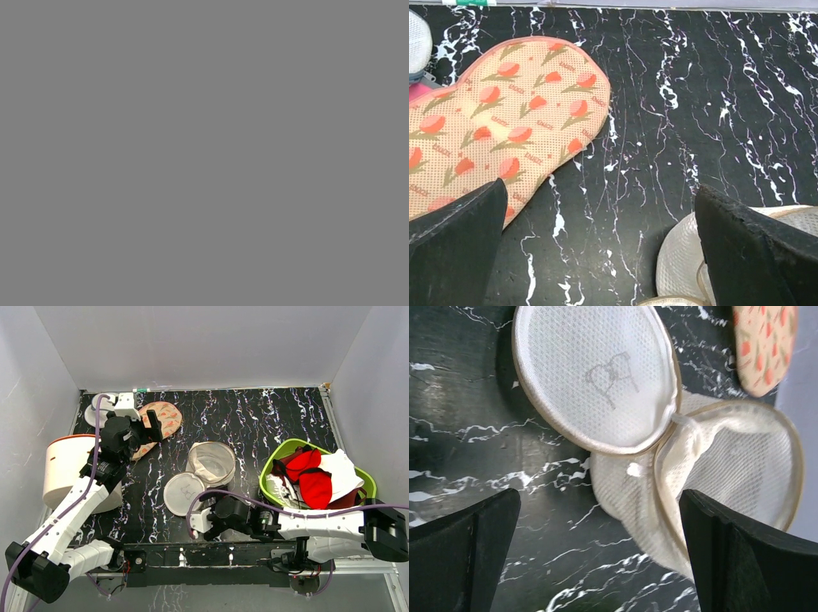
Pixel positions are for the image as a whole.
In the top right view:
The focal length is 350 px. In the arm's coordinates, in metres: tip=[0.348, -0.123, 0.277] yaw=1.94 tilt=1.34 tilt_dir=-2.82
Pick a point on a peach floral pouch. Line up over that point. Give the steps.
Peach floral pouch: pixel (487, 128)
Where the gripper would land: (561, 272)
Error right in the image ≈ -0.099 m
Error up in the image ≈ 0.157 m
Image right, in the arm's axes = (cos(yaw), sin(yaw)) = (cos(1.94), sin(1.94)) = (-0.361, 0.933)
Image up, in the arm's axes = (-sin(yaw), cos(yaw)) = (-0.933, -0.361)
Move = error right · image right + error up · image up = -0.099 · (-0.361, 0.933) + 0.157 · (-0.933, -0.361) = (-0.111, -0.149) m
New position = tip + move = (0.348, -0.123) + (-0.111, -0.149) = (0.237, -0.272) m
Distance to move = √((-0.111)² + (-0.149)²) = 0.186 m
Lined up to begin with (within 0.02 m)? 0.186 ≥ 0.02, so no
